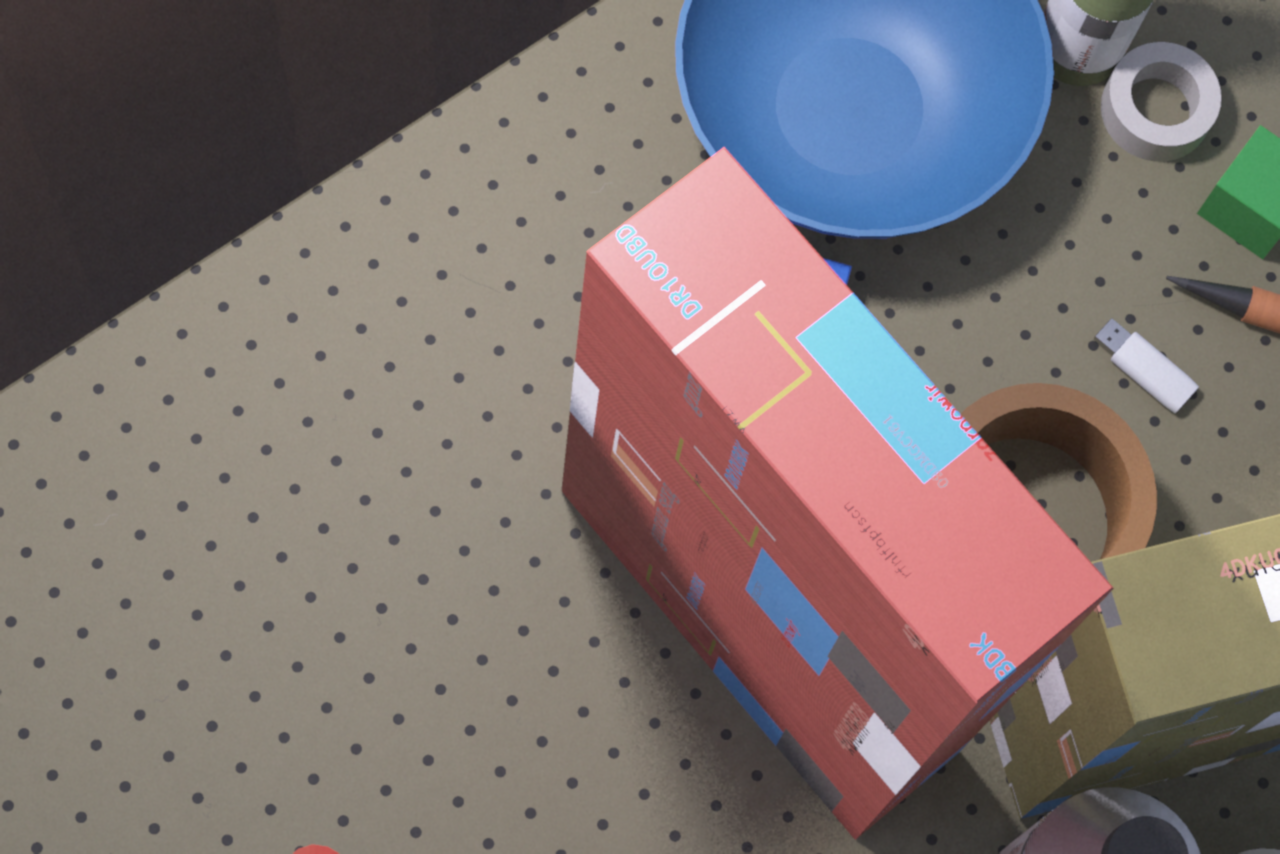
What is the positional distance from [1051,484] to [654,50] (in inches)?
10.70

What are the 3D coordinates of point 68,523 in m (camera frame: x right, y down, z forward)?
(-0.249, 0.042, 1.205)

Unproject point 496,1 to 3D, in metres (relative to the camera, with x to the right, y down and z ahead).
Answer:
(-0.089, -0.263, 1.714)

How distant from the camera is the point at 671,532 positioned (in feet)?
3.60

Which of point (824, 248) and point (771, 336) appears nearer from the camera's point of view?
point (771, 336)

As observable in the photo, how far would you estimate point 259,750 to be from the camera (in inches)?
46.52

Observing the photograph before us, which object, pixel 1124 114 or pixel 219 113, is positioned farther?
pixel 219 113

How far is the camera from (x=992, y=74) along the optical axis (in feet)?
4.16

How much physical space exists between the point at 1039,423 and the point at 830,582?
297 mm

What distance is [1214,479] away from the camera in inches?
48.83

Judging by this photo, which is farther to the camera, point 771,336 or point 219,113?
point 219,113

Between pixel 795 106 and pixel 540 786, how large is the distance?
33.5 centimetres

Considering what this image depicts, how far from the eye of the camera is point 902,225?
1.23m

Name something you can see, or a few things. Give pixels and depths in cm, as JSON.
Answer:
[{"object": "plug", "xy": [1146, 366], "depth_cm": 124.6}, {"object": "box", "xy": [805, 497], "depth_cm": 91.0}]

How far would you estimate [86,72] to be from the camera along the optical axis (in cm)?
143.5

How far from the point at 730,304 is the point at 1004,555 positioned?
123mm

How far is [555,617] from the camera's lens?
47.46 inches

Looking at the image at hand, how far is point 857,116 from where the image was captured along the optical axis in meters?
1.28
